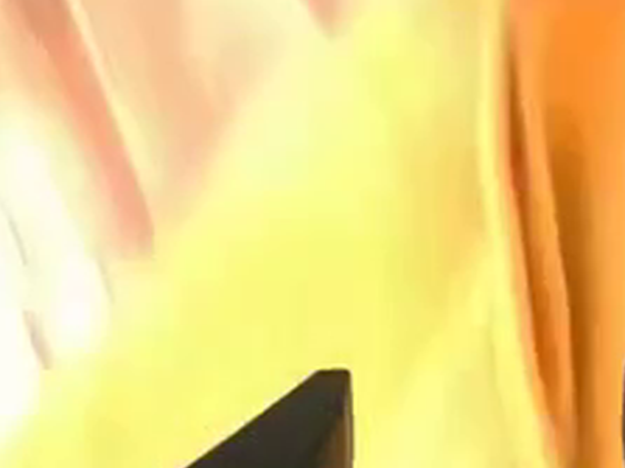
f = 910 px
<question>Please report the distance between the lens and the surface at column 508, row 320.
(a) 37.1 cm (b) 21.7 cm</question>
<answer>b</answer>
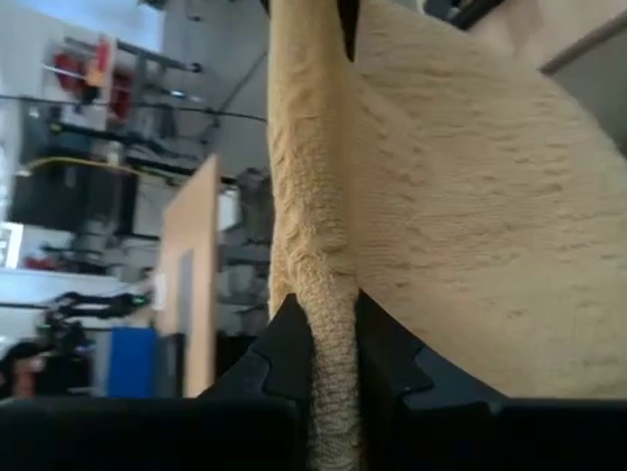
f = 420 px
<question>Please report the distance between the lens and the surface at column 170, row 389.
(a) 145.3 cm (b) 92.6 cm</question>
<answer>a</answer>
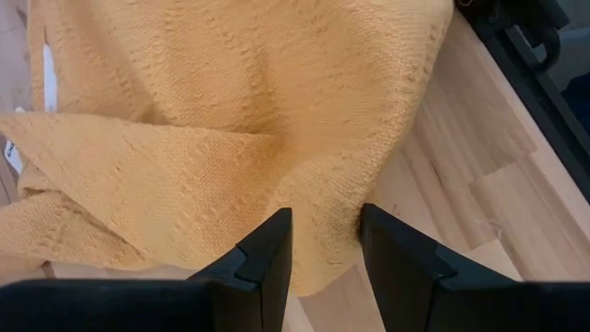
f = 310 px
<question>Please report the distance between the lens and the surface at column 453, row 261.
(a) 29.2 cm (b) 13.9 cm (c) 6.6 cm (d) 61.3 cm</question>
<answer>c</answer>
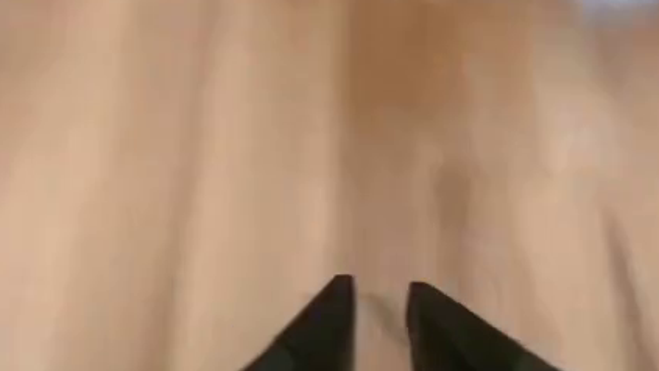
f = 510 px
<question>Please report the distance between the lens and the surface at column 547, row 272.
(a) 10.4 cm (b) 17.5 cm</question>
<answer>b</answer>
